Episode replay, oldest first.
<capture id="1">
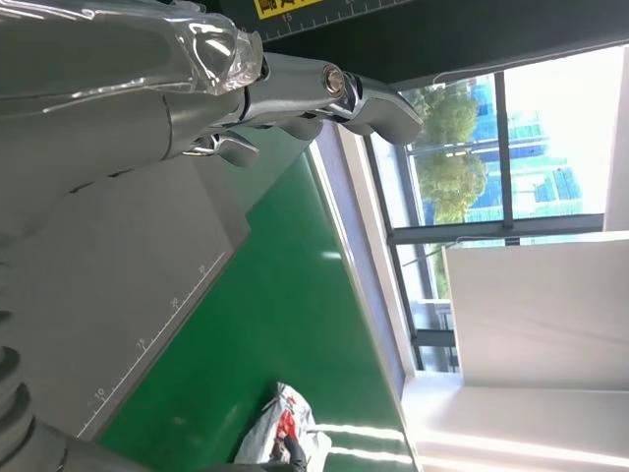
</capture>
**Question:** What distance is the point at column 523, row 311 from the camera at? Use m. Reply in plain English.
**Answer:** Along the camera's viewing axis, the point at column 523, row 311 is 2.69 m out.

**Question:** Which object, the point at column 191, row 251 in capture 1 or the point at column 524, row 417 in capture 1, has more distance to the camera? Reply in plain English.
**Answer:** Between the point at column 191, row 251 in capture 1 and the point at column 524, row 417 in capture 1, the object deeper in the scene is the point at column 524, row 417 in capture 1.

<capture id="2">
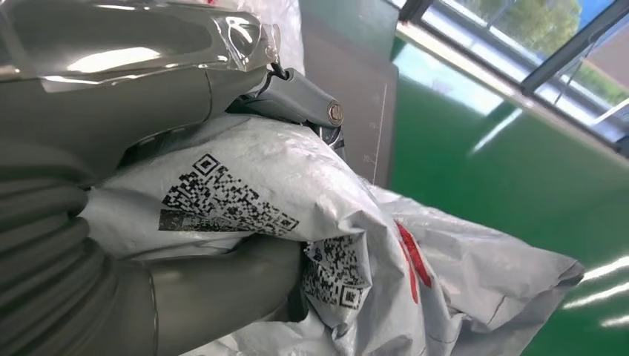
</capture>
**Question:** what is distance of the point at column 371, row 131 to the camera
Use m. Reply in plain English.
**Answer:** The point at column 371, row 131 is at a depth of 0.29 m.

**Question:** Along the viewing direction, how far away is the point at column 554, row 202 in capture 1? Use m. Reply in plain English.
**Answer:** The depth of the point at column 554, row 202 in capture 1 is 2.58 m.

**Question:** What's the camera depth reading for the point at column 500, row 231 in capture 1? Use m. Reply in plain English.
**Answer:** The range from the camera to the point at column 500, row 231 in capture 1 is 2.75 m.

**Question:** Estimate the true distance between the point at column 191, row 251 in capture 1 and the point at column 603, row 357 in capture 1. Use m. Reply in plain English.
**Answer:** As the crow flies, the point at column 191, row 251 in capture 1 to the point at column 603, row 357 in capture 1 is 3.05 m.

